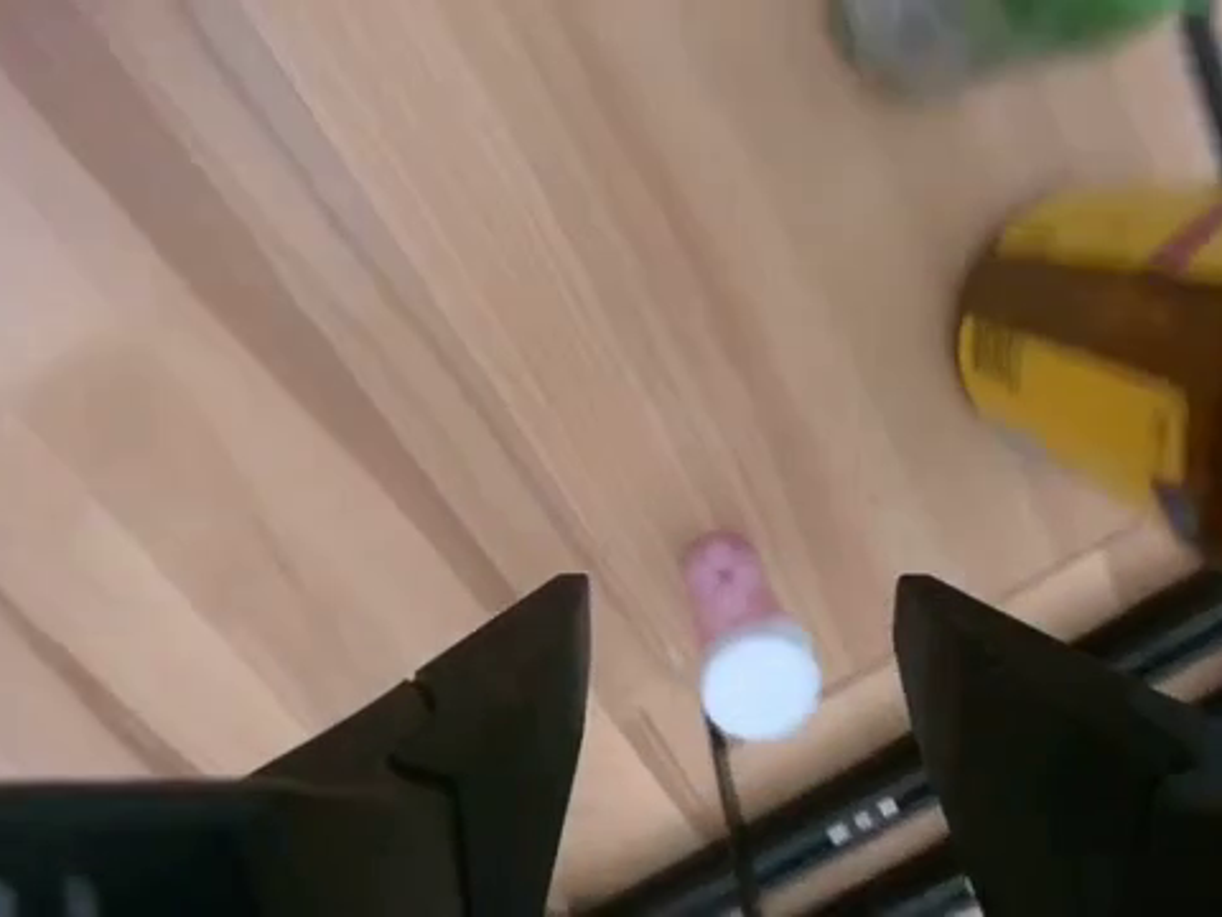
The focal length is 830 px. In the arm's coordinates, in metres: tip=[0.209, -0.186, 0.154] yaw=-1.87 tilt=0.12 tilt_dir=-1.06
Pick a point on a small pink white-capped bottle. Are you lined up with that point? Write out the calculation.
Small pink white-capped bottle: pixel (747, 655)
Going straight down, the gripper lands at: (671, 415)
Offset right in the picture ~ 0.012 m
Offset up in the picture ~ -0.043 m
Picture right, in the arm's axes = (cos(yaw), sin(yaw)) = (cos(-1.87), sin(-1.87)) = (-0.295, -0.956)
Picture up, in the arm's axes = (-sin(yaw), cos(yaw)) = (0.956, -0.295)
Move = offset right * picture right + offset up * picture up = 0.012 * (-0.295, -0.956) + (-0.043) * (0.956, -0.295) = (-0.045, 0.001) m
New position = tip + move = (0.209, -0.186) + (-0.045, 0.001) = (0.164, -0.185) m
Distance to move = sqrt((-0.045)**2 + 0.001**2) = 0.045 m
Lined up (within 0.02 m)? 0.045 >= 0.02, so no
